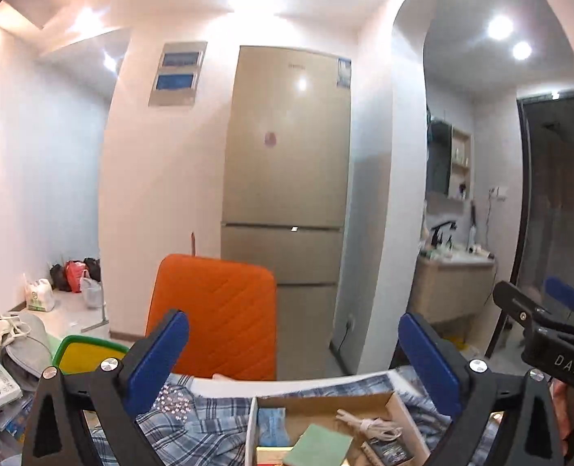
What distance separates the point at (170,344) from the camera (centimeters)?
8.8
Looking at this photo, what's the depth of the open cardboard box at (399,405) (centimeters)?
30.4
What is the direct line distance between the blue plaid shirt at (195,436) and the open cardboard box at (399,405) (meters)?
0.320
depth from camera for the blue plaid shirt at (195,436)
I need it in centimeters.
25.7
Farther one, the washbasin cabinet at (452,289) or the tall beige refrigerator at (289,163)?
washbasin cabinet
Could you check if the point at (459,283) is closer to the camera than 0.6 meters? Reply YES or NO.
NO
